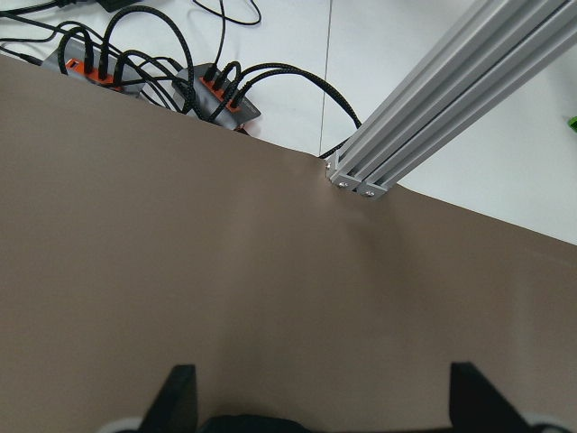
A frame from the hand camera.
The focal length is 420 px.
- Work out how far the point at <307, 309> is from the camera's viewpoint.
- 38.2 centimetres
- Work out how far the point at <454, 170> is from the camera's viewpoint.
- 68.9 centimetres
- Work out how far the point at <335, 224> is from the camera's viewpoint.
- 43.7 centimetres
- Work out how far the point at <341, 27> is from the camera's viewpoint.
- 73.0 centimetres
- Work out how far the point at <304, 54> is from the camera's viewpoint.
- 65.5 centimetres
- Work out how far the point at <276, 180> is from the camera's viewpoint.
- 42.8 centimetres
